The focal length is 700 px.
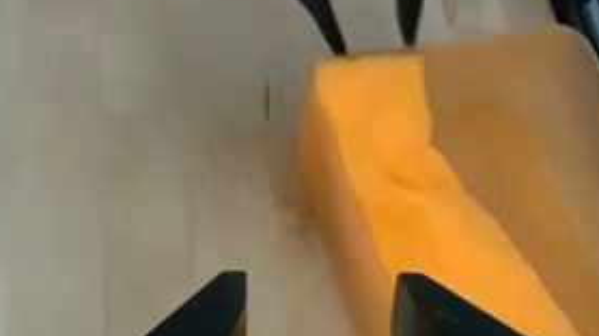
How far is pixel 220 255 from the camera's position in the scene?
37.8 cm

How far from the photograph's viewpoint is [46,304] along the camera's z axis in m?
0.34

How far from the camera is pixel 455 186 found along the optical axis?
1.290 feet

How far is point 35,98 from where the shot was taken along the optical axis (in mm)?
387

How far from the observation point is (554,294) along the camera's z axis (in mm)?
430

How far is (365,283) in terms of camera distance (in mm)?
368

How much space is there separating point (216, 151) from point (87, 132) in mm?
74

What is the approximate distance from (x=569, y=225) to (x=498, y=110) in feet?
0.29

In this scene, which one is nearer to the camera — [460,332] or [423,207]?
[460,332]

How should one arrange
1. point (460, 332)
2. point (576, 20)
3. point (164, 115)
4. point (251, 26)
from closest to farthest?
point (460, 332) < point (164, 115) < point (251, 26) < point (576, 20)

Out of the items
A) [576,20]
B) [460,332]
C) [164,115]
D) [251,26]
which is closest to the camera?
[460,332]

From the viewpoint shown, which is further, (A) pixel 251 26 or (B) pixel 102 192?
(A) pixel 251 26

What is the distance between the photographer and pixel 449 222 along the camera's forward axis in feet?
1.23

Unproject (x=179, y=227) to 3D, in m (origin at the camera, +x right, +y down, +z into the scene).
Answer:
(-0.066, 0.032, 0.378)

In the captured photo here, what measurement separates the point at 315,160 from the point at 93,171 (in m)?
0.12

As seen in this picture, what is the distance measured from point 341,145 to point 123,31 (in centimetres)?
15.8

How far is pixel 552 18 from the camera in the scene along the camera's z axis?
1.760 ft

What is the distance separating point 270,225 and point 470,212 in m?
0.11

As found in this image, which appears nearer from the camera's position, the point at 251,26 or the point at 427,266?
the point at 427,266

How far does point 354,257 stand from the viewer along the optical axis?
0.37 metres

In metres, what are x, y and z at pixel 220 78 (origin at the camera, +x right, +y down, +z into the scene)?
(-0.049, -0.055, 0.429)

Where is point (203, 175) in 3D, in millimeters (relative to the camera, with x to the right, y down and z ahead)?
(-55, 4, 396)

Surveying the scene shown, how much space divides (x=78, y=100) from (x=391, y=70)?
0.581 feet
